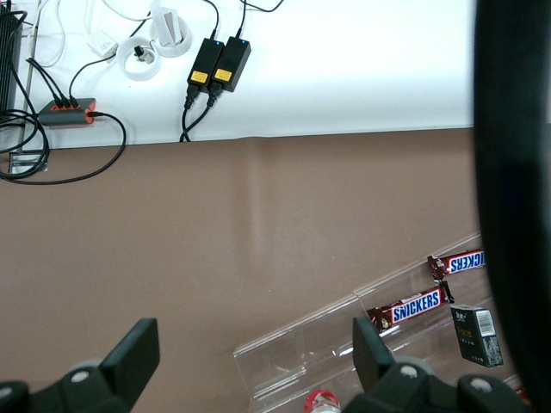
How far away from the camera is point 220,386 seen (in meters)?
0.54

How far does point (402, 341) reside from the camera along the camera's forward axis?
1.767ft

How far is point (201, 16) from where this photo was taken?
0.71 metres

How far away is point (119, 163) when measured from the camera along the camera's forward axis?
661mm

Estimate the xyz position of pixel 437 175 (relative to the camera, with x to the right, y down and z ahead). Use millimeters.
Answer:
(295, -54, 643)

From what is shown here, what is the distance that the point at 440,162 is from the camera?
2.152ft

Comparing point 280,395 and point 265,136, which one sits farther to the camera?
point 265,136

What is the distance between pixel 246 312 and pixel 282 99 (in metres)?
0.40

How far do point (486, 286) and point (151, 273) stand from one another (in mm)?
550

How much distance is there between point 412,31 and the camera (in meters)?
0.71

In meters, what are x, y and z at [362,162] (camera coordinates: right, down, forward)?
(0.158, -0.081, 0.662)

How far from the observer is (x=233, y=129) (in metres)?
0.67

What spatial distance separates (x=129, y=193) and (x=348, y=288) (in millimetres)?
430

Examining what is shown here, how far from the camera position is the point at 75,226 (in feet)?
2.02

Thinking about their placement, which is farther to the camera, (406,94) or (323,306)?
(406,94)

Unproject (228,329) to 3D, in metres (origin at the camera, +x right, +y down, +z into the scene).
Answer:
(-0.086, 0.206, 0.562)

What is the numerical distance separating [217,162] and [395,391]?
0.60 metres

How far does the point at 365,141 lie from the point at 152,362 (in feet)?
2.04

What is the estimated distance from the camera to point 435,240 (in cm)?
59.6

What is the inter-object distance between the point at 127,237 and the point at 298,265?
0.30 meters

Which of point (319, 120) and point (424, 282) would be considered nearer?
point (424, 282)
